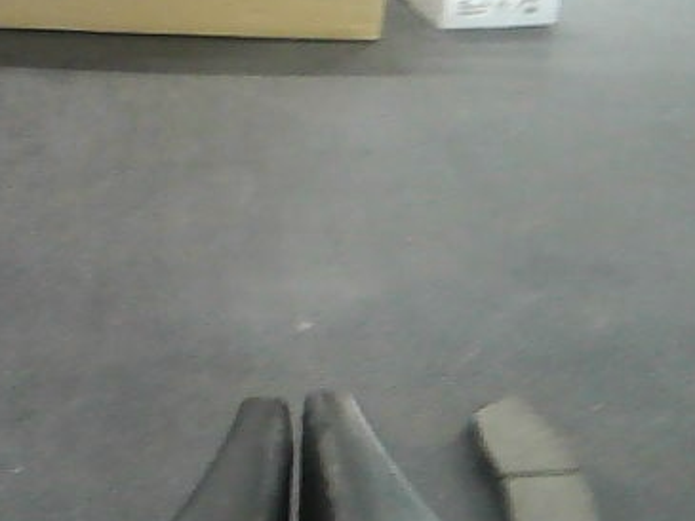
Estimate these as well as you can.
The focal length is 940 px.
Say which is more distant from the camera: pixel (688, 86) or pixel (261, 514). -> pixel (688, 86)
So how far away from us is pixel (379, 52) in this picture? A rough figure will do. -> 37 in
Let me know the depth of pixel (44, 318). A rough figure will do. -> 19 in
